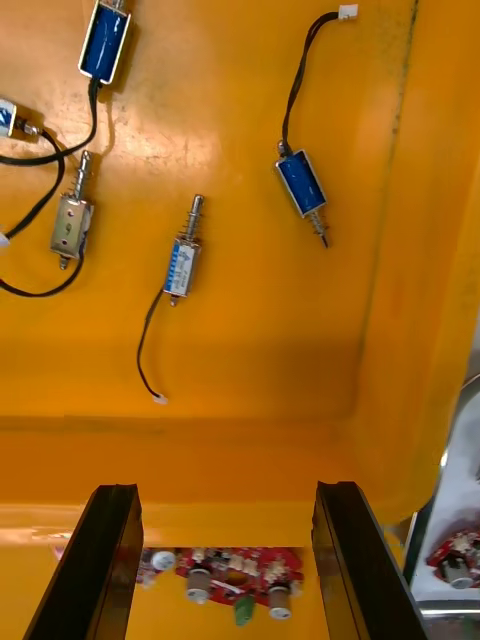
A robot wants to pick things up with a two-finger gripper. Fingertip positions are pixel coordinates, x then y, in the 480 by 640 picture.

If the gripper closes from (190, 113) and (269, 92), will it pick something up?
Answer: No

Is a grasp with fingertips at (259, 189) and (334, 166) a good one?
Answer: Yes

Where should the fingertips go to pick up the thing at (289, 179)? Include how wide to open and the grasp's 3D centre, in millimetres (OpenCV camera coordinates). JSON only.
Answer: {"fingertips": [[272, 211], [337, 175]], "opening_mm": 38, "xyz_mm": [38, -61, 204]}

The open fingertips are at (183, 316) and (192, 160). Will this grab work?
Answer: Yes

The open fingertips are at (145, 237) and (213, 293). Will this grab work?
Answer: Yes

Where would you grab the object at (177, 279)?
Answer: [[154, 234], [221, 251]]

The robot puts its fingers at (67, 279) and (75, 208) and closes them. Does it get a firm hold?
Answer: No

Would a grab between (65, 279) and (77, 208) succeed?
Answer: No

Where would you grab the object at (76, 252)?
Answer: [[42, 198], [114, 220]]

